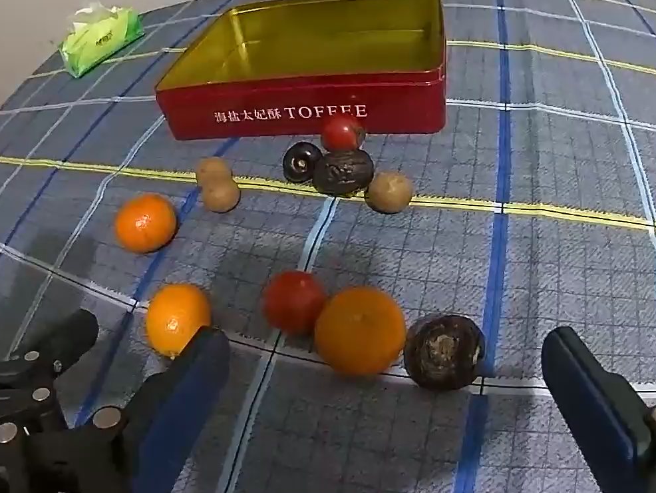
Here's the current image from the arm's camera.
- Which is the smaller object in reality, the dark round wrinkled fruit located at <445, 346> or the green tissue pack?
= dark round wrinkled fruit
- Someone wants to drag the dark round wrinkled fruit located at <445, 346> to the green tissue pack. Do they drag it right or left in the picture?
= left
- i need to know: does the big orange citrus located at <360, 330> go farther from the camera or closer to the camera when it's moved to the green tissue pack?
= farther
